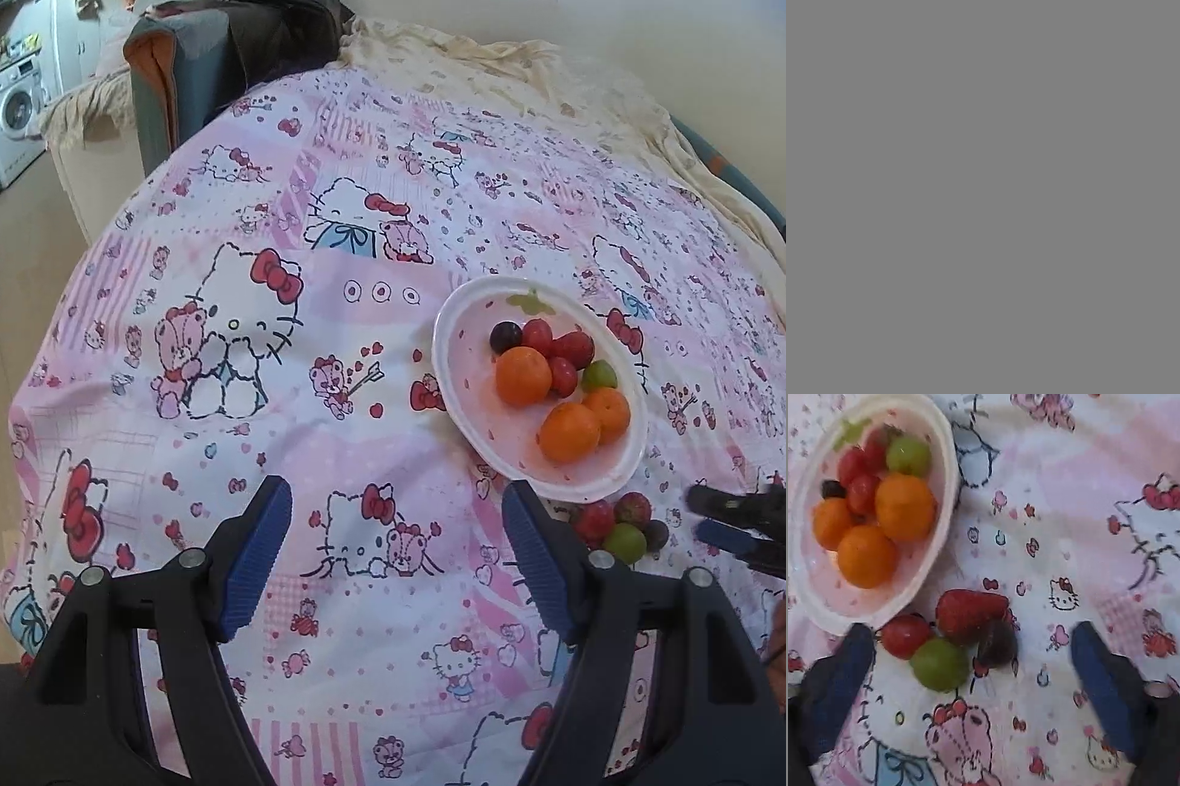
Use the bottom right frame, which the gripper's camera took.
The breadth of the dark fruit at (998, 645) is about 20 millimetres.
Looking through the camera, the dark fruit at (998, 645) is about 153 millimetres away.
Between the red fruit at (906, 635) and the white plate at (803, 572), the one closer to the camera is the red fruit.
